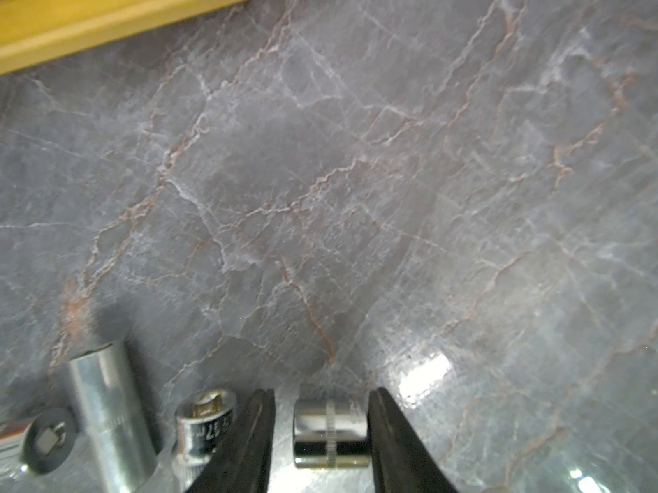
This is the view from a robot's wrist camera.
Operator: What translation of the gripper, in its own frame, lands the fingertips on the thin socket at pixel (102, 381)?
Robot: Left: 76 mm, then up: 7 mm, then forward: 2 mm
